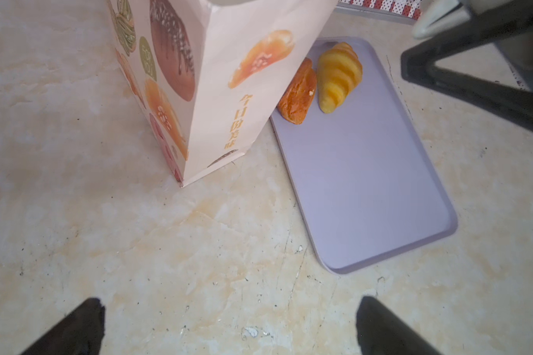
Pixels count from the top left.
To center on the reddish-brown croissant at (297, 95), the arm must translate right.
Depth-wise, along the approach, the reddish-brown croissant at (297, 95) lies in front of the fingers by 35.7 cm.
